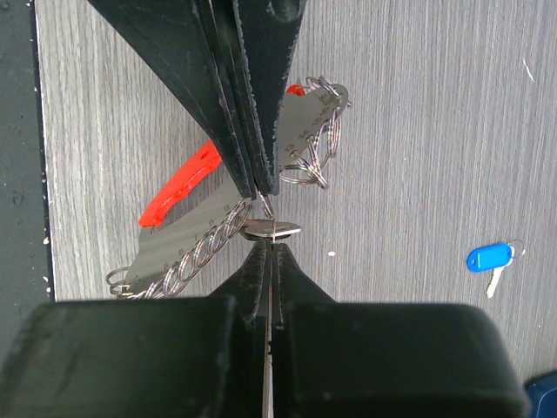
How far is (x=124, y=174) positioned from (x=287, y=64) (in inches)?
6.34

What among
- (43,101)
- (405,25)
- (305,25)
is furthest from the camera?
(405,25)

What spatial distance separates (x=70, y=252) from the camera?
20.9 cm

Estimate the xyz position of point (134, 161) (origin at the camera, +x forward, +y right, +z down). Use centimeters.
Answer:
(21.3, -9.1, -3.0)

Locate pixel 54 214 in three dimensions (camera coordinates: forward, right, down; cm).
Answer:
(20.4, -13.6, 0.4)

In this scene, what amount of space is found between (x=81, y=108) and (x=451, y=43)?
274 mm

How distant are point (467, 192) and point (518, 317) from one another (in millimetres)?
149

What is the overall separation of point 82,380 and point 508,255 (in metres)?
0.369

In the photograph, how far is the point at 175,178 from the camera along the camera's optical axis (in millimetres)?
218

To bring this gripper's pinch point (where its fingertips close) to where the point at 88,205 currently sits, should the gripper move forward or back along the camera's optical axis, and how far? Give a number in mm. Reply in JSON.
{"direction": "forward", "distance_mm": 59}

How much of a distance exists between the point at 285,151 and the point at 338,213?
11.6 centimetres

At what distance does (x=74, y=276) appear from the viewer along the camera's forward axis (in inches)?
8.35

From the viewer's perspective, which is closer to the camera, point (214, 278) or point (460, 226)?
point (214, 278)

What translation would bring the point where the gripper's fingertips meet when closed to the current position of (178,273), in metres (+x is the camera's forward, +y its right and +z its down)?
(0.009, -0.044, 0.012)

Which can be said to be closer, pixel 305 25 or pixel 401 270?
pixel 305 25

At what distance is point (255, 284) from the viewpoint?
0.309 feet

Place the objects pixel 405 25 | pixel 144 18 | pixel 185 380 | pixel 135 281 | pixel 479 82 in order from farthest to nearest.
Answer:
1. pixel 479 82
2. pixel 405 25
3. pixel 135 281
4. pixel 144 18
5. pixel 185 380

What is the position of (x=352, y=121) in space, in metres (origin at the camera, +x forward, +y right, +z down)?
(0.254, 0.054, -0.065)

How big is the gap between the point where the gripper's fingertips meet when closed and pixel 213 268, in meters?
0.102

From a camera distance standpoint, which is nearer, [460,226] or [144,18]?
[144,18]

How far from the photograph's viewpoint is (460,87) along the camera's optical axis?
0.278 meters

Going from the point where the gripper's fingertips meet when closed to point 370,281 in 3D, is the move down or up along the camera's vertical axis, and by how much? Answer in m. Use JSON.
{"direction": "down", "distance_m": 0.042}

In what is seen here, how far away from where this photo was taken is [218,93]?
89mm

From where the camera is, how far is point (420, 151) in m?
0.276

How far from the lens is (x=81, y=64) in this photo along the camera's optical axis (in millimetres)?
197

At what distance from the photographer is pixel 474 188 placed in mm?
298

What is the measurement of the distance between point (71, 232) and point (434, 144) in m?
0.273
